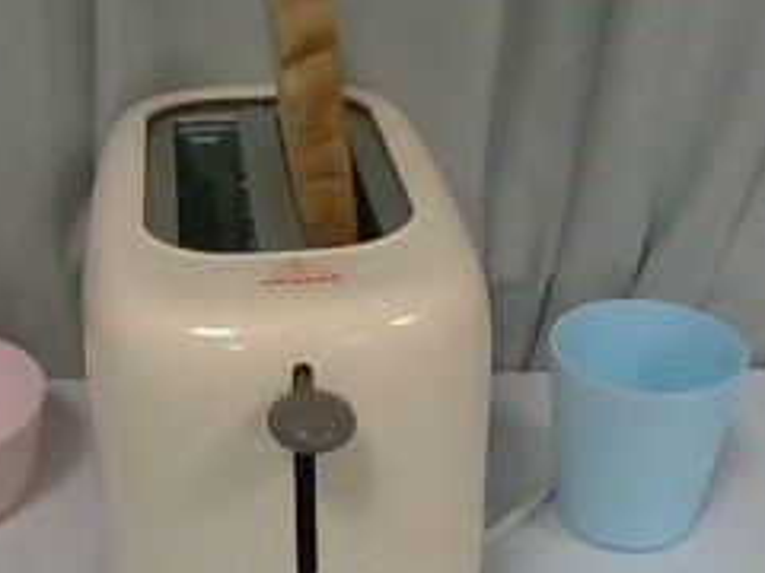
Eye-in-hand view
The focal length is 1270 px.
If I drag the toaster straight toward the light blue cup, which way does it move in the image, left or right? right
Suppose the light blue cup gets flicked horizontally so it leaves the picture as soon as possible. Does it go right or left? right
